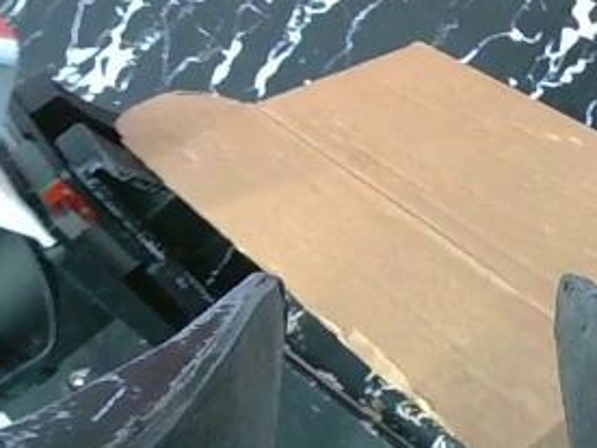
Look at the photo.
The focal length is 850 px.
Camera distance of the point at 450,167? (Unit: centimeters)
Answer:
29.1 cm.
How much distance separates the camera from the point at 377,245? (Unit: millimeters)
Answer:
257 mm.
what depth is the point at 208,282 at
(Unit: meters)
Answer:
0.319 m.
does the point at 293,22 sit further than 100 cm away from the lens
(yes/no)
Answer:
No.
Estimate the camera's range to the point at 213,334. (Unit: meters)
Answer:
0.119 m.
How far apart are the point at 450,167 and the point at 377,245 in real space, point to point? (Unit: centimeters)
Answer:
5.2 cm.
